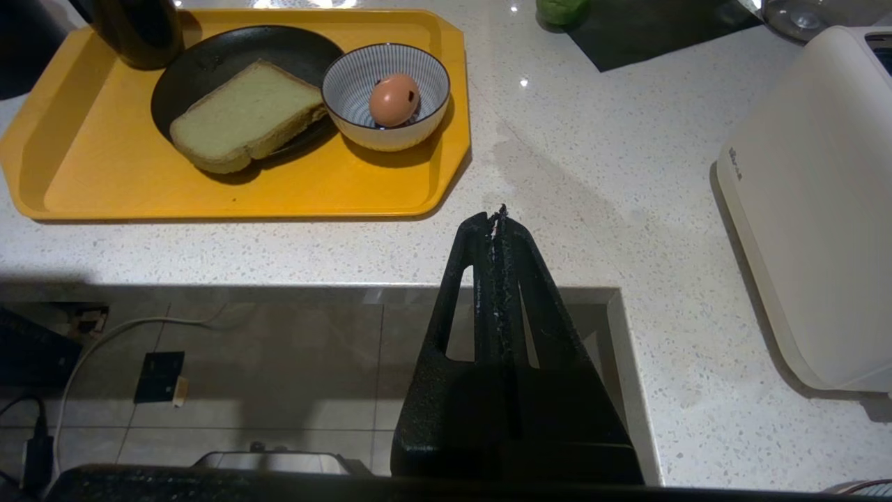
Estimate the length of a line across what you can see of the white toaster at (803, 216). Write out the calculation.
True size: about 23.6 cm
Edges: (803, 49), (803, 383)
Size in pixels = 383 - 49 = 334 px
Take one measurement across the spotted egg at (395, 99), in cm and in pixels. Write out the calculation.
True size: about 4.8 cm
Edges: (369, 105), (420, 95)
Size in pixels = sqrt((420 - 369)^2 + (105 - 95)^2) = 52 px
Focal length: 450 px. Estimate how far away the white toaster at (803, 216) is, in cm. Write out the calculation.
Depth = focal length * true size / size in pixels = 450 * 23.6 / 334 = 31.8 cm
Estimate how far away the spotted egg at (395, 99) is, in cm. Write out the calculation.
Depth = focal length * true size / size in pixels = 450 * 4.8 / 52 = 41.5 cm
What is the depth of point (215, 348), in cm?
122.8
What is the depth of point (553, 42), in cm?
52.7
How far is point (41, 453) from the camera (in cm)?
108.6
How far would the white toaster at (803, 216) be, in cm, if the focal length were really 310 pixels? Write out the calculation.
Depth = focal length * true size / size in pixels = 310 * 23.6 / 334 = 21.9 cm
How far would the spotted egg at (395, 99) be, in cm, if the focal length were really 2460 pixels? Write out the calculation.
Depth = focal length * true size / size in pixels = 2460 * 4.8 / 52 = 227.1 cm
